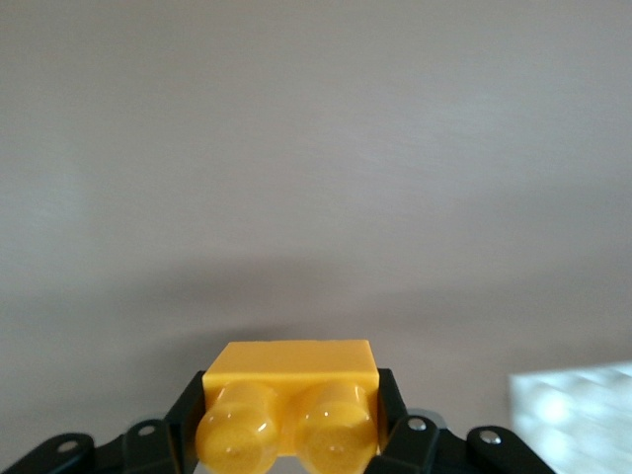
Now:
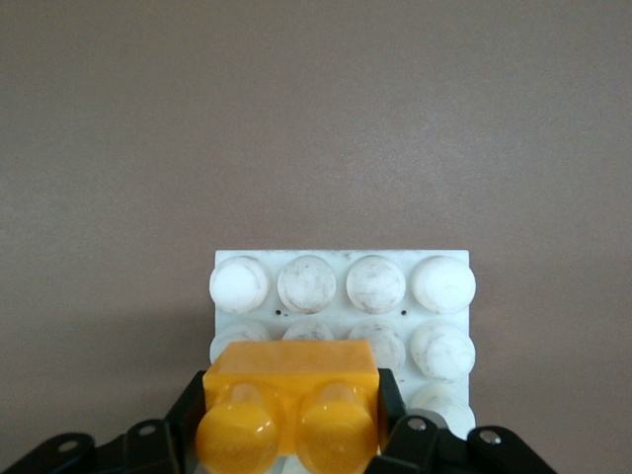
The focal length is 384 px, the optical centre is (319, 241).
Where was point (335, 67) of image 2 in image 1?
[587, 253]
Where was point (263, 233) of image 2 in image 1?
[544, 365]
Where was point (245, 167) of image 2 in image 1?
[531, 324]
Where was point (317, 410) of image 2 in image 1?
moved
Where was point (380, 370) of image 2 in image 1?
on the gripper
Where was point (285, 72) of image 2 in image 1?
[555, 259]
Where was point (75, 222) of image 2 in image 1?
[419, 372]
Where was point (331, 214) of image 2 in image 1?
[587, 349]
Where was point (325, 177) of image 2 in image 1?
[582, 325]
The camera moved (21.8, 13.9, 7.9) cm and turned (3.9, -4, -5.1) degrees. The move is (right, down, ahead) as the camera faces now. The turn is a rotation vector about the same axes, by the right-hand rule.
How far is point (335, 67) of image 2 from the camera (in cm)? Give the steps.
Match in image 1: (587, 253)
Lens distortion: small
Without the rotation = (587, 253) rotated by (-3.9, 4, 5.1) degrees = (627, 307)
Parallax in x = 627 - 335 = 292 px
Pixels from centre = 627 - 319 = 308 px
Depth = (focal length * move right - pixels from centre * move ahead) / parallax = (384 * 21.8 - 308 * 7.9) / 292 = (8371.2 - 2433.2) / 292 = 5938 / 292 = 20.3 cm
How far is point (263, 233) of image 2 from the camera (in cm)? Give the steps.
Match in image 1: (544, 365)
Lens distortion: small
Without the rotation = (544, 365) rotated by (-3.9, 4, 5.1) degrees = (574, 423)
Parallax in x = 574 - 263 = 311 px
Pixels from centre = 574 - 319 = 255 px
Depth = (focal length * move right - pixels from centre * move ahead) / parallax = (384 * 21.8 - 255 * 7.9) / 311 = (8371.2 - 2014.5) / 311 = 6356.7 / 311 = 20.4 cm
